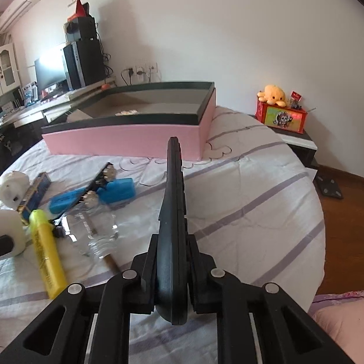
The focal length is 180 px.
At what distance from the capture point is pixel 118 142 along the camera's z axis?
228 mm

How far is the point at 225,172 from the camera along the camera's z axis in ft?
0.64

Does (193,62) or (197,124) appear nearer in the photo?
(197,124)

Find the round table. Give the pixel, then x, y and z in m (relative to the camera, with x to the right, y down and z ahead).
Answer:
(248,205), at (0.061, 0.021, 0.156)

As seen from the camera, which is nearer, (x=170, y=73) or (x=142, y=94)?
(x=142, y=94)

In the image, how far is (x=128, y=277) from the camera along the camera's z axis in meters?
0.07

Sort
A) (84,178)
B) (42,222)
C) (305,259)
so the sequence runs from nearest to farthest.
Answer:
(305,259) → (42,222) → (84,178)

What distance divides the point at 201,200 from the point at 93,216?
0.327 feet

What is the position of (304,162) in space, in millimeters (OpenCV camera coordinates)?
(792, -142, 959)

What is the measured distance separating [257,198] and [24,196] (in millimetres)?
269

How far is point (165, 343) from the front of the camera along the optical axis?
0.07 metres

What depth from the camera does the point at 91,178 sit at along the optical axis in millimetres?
207

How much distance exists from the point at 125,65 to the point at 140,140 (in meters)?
1.35

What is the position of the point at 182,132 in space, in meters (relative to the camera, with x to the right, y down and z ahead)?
(0.001, -0.057, 0.199)

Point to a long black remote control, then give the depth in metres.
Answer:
(174, 205), 0.098 metres

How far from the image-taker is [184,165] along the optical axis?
0.21 meters

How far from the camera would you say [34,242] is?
118 mm

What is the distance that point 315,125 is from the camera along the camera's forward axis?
110.3cm

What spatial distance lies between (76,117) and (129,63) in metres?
1.20

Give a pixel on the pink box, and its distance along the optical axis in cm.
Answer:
(128, 138), 22.0 cm
